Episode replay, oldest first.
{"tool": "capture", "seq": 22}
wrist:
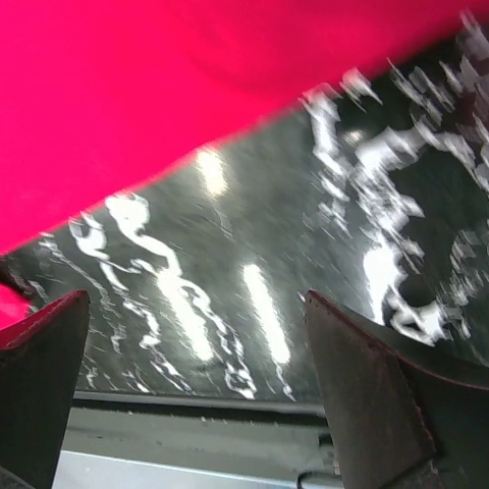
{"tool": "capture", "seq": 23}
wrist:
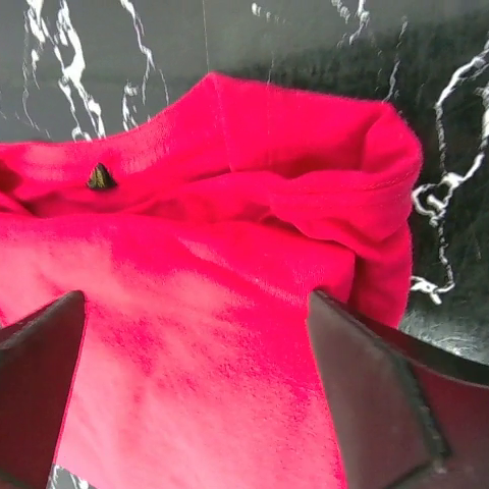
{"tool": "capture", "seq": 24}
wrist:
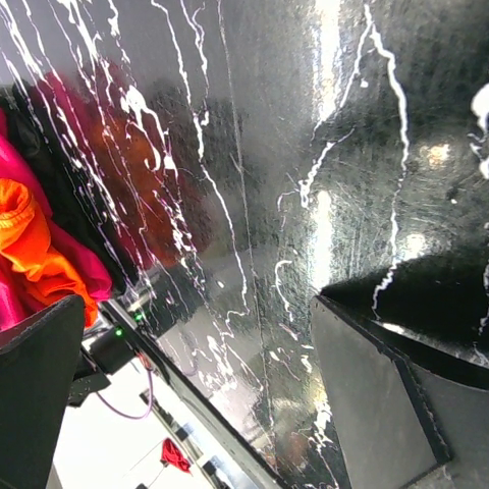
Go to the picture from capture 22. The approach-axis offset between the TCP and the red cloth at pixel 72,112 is 102 millimetres.
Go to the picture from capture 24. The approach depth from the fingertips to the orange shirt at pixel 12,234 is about 144 millimetres.
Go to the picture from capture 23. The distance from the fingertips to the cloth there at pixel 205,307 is 15 millimetres.
